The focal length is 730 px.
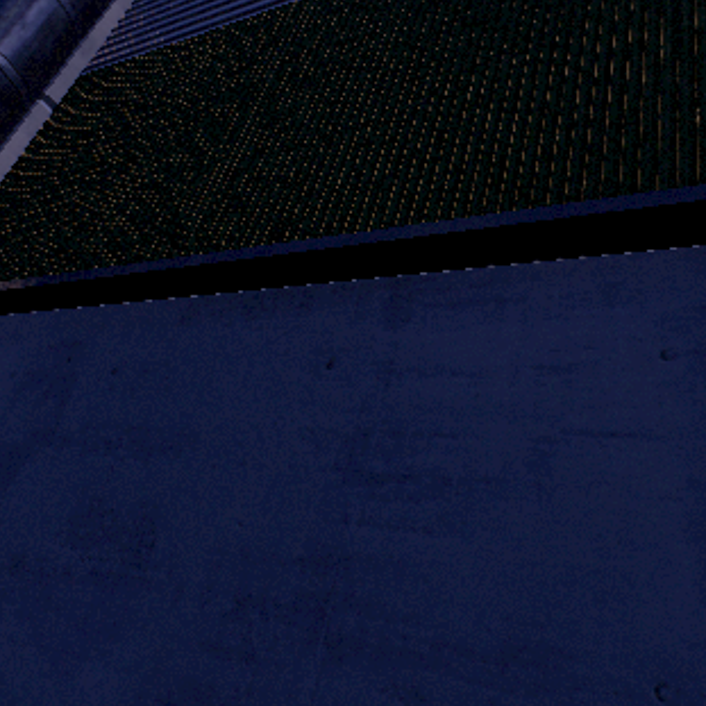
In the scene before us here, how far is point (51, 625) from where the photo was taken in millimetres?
3614

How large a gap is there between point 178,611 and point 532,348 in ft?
5.80

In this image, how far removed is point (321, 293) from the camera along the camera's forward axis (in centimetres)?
375

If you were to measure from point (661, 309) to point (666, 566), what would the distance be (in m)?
0.90

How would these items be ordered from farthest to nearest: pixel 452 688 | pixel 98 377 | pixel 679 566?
1. pixel 98 377
2. pixel 452 688
3. pixel 679 566

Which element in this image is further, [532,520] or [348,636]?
[348,636]

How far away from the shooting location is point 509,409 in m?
2.85

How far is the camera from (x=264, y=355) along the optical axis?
12.3ft

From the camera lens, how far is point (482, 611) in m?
2.56

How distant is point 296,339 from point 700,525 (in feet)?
6.63

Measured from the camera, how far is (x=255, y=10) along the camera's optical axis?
6.12 m

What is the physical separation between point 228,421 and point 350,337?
2.34 feet

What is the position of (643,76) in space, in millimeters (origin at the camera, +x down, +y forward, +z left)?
(-1361, 3281, -1438)

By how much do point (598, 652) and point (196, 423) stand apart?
2.15 m

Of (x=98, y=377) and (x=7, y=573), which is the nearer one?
(x=7, y=573)

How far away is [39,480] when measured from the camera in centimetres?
420

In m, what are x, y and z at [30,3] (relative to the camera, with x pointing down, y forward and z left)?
(-2.74, 5.47, 2.51)

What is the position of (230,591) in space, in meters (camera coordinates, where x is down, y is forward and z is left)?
(0.89, 3.17, 0.46)

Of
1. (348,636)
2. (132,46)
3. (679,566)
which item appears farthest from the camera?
(132,46)

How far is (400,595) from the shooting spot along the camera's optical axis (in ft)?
9.02

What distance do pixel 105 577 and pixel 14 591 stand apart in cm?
58

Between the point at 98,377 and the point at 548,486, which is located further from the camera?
the point at 98,377

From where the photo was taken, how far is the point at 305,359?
3.58 meters
